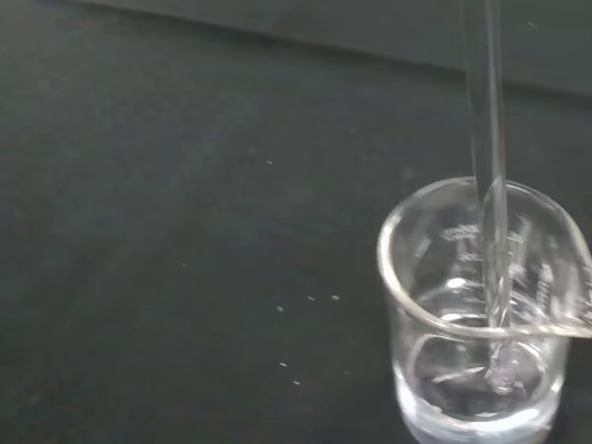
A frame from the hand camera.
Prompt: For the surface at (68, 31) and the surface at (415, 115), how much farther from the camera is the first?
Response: 9.8 cm.

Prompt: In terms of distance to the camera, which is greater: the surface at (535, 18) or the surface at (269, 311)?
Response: The surface at (535, 18).

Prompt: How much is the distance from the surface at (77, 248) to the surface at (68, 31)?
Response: 19.6 cm.

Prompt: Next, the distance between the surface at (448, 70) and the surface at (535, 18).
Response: 7.3 cm.

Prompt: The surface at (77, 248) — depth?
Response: 41.7 cm.

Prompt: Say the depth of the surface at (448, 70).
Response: 46.9 cm.

